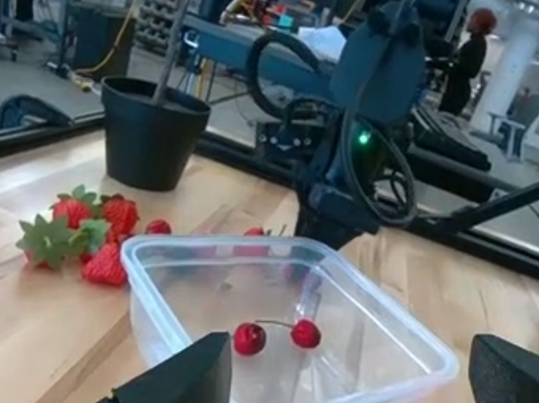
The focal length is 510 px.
**Question:** Suppose a robot must pull the strawberry at <103, 271>, not push it, so it lines up with the image centre. Which side of the strawberry at <103, 271> should the gripper hold, left or right?
A) left
B) right
**Answer:** B

**Question:** If this photo were flipped left-to-right, would the strawberry at <103, 271> be to the left or right of the wrinkled red cherry at <250, 337>?
A) right
B) left
**Answer:** A

